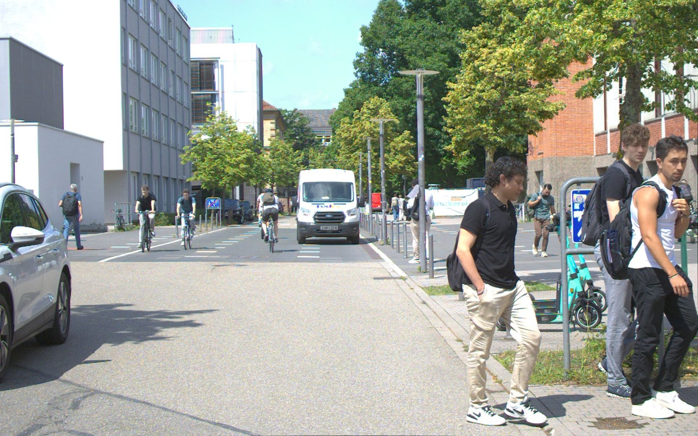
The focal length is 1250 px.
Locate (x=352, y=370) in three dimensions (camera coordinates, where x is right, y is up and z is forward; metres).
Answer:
(0.05, -1.38, 10.99)

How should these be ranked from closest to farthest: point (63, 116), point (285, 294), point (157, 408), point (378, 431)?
point (378, 431) < point (157, 408) < point (285, 294) < point (63, 116)

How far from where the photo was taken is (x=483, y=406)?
8.08m

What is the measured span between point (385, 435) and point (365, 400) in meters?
1.40

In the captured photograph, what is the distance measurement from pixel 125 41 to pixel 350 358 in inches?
2306

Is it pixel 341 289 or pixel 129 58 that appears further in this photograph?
pixel 129 58

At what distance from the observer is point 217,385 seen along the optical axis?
1008 cm

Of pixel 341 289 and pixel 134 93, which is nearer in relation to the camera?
pixel 341 289

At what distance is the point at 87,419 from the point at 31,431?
0.54 m

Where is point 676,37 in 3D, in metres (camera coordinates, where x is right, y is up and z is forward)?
(2.53, 1.34, 9.54)

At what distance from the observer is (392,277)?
75.5 feet

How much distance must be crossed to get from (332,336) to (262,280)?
8639mm

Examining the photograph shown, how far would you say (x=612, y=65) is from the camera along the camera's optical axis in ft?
33.4

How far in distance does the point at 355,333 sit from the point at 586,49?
5.01 m

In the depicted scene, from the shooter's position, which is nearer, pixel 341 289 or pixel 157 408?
pixel 157 408

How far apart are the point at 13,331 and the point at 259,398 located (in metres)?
2.15

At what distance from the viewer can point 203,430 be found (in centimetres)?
819

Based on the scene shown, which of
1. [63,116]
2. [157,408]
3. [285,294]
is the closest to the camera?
[157,408]

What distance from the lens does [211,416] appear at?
8623 mm

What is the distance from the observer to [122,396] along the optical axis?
9.52 metres

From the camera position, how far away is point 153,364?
36.9 feet

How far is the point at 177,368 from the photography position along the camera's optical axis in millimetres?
11037

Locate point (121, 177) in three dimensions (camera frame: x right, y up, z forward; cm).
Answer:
(-1261, 204, 6989)
